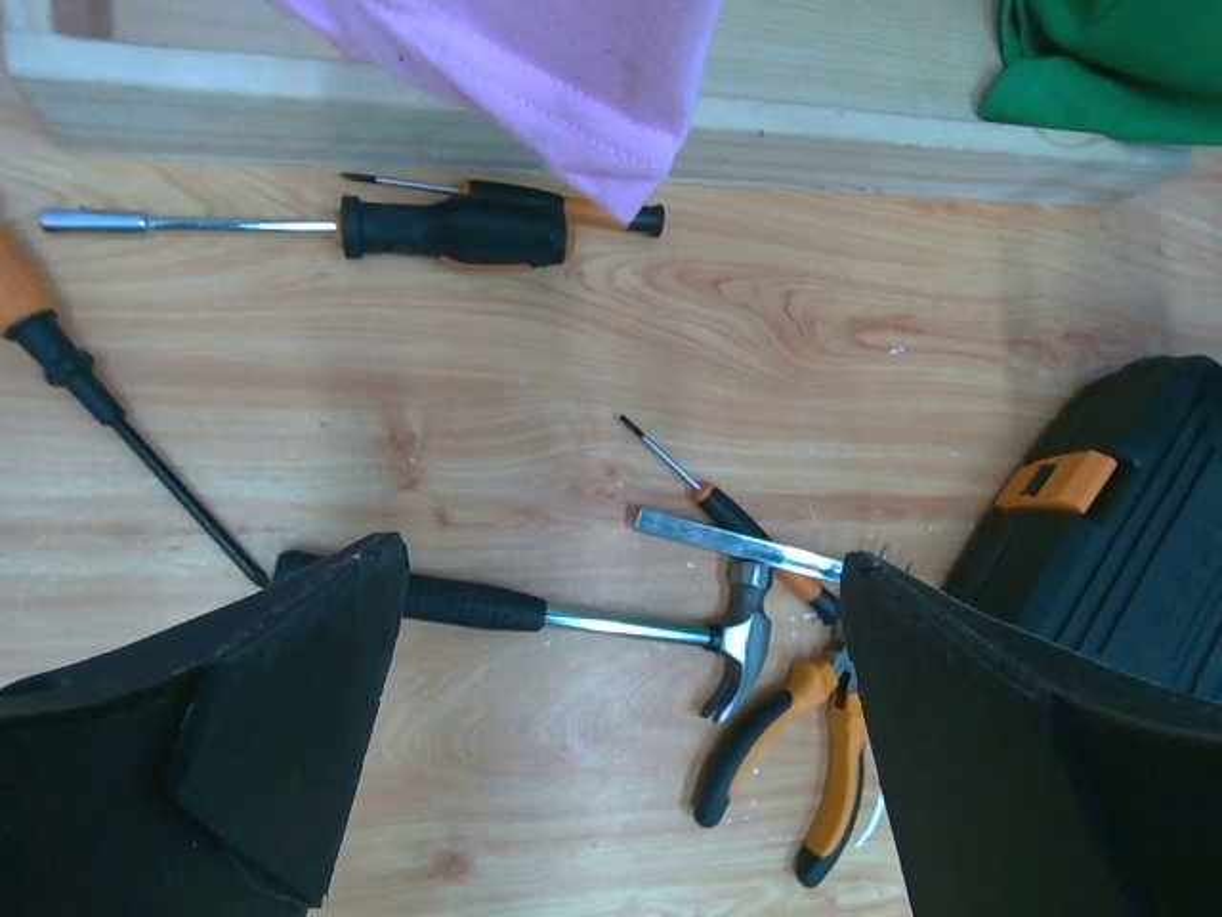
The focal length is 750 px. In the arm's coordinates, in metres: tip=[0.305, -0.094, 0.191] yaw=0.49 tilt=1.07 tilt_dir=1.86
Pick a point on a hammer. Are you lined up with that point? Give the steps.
Hammer: at (464, 602)
Where the gripper would land if lowered vertically: (478, 571)
Error right in the image ≈ -0.007 m
Error up in the image ≈ -0.013 m
Image right, in the arm's axes = (cos(yaw), sin(yaw)) = (cos(0.49), sin(0.49)) = (0.882, 0.471)
Image up, in the arm's axes = (-sin(yaw), cos(yaw)) = (-0.471, 0.882)
Move = error right × image right + error up × image up = -0.007 × (0.882, 0.471) + (-0.013) × (-0.471, 0.882) = (0.000, -0.015) m
New position = tip + move = (0.305, -0.094) + (0.000, -0.015) = (0.305, -0.109) m
Distance to move = √(0.000² + (-0.015)²) = 0.015 m
Lined up (within 0.02 m)? 0.015 < 0.02, so yes
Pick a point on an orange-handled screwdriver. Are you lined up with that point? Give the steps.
Orange-handled screwdriver: at (711, 497)
Where the gripper would land if lowered vertically: (478, 571)
Error right in the image ≈ 0.104 m
Error up in the image ≈ 0.036 m
Image right, in the arm's axes = (cos(yaw), sin(yaw)) = (cos(0.49), sin(0.49)) = (0.882, 0.471)
Image up, in the arm's axes = (-sin(yaw), cos(yaw)) = (-0.471, 0.882)
Move = error right × image right + error up × image up = 0.104 × (0.882, 0.471) + 0.036 × (-0.471, 0.882) = (0.075, 0.081) m
New position = tip + move = (0.305, -0.094) + (0.075, 0.081) = (0.380, -0.013) m
Distance to move = √(0.075² + 0.081²) = 0.110 m
Lined up (within 0.02 m)? 0.110 ≥ 0.02, so no
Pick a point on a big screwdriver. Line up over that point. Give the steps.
Big screwdriver: at (27, 300)
Where the gripper would land if lowered vertically: (478, 571)
Error right in the image ≈ -0.163 m
Error up in the image ≈ 0.087 m
Image right, in the arm's axes = (cos(yaw), sin(yaw)) = (cos(0.49), sin(0.49)) = (0.882, 0.471)
Image up, in the arm's axes = (-sin(yaw), cos(yaw)) = (-0.471, 0.882)
Move = error right × image right + error up × image up = -0.163 × (0.882, 0.471) + 0.087 × (-0.471, 0.882) = (-0.185, 0.000) m
New position = tip + move = (0.305, -0.094) + (-0.185, 0.000) = (0.120, -0.094) m
Distance to move = √((-0.185)² + 0.000²) = 0.185 m
Lined up before moving (within 0.02 m)? 0.185 ≥ 0.02, so no
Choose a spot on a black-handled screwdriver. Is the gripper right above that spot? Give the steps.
Black-handled screwdriver: at (461, 230)
Where the gripper would land if lowered vertically: (478, 571)
Error right in the image ≈ -0.019 m
Error up in the image ≈ 0.136 m
Image right, in the arm's axes = (cos(yaw), sin(yaw)) = (cos(0.49), sin(0.49)) = (0.882, 0.471)
Image up, in the arm's axes = (-sin(yaw), cos(yaw)) = (-0.471, 0.882)
Move = error right × image right + error up × image up = -0.019 × (0.882, 0.471) + 0.136 × (-0.471, 0.882) = (-0.081, 0.111) m
New position = tip + move = (0.305, -0.094) + (-0.081, 0.111) = (0.224, 0.017) m
Distance to move = √((-0.081)² + 0.111²) = 0.137 m
Lined up (within 0.02 m)? 0.137 ≥ 0.02, so no
